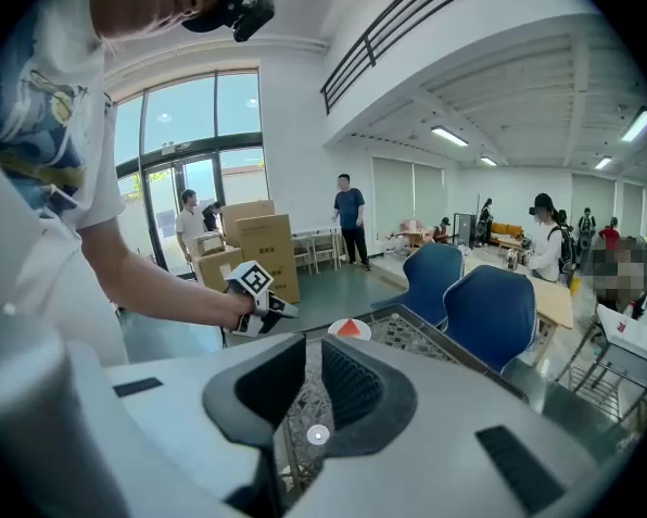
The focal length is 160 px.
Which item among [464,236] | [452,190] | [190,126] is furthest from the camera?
[452,190]

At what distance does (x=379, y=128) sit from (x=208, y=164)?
357.1 cm

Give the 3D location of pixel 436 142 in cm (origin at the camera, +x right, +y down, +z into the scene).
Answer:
(296.9, -299.4, 325.2)

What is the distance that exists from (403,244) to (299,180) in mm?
3080

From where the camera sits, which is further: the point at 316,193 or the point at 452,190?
the point at 452,190

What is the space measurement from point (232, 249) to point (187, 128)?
10.345ft

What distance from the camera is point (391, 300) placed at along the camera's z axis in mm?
1154

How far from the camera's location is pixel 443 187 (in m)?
4.762

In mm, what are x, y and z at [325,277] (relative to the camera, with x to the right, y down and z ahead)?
(28, 312, 2756)

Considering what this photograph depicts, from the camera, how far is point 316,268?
2.936 metres

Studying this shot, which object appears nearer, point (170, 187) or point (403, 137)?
point (170, 187)

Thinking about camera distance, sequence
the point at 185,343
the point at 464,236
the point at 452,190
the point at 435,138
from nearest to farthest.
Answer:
the point at 185,343 → the point at 435,138 → the point at 464,236 → the point at 452,190

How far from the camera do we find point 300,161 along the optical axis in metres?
3.049

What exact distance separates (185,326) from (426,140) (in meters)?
5.991

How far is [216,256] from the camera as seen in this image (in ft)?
4.770

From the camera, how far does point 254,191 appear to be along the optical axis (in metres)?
3.126

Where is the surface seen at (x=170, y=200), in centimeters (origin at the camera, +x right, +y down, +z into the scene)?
(-310.6, -119.6, 249.5)

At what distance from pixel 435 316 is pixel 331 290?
5.017ft

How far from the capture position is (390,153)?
3.696 m

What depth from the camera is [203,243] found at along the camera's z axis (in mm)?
1454

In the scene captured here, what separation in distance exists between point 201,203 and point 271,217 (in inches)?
91.13

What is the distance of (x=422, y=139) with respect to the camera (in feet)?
10.388
